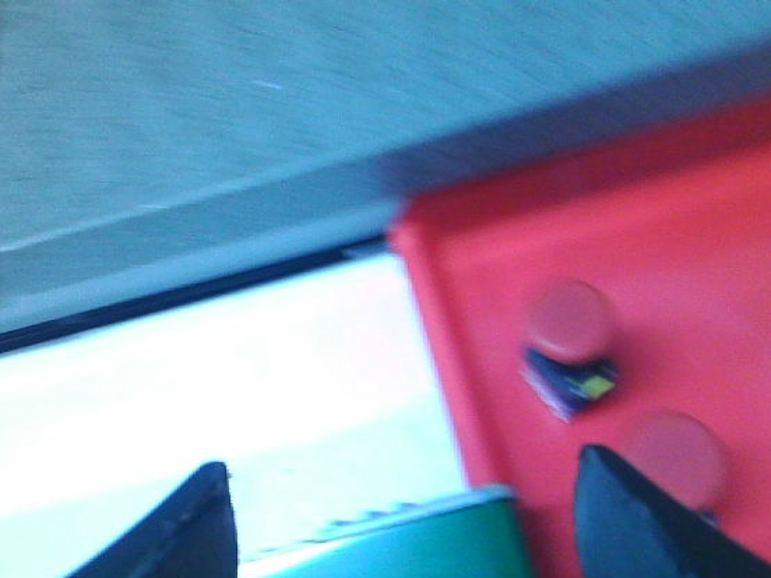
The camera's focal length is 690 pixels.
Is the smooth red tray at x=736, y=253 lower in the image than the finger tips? No
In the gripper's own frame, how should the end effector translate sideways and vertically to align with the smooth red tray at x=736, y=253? Right: 178 mm and down: 27 mm
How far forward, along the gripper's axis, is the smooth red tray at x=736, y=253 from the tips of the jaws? 265 mm
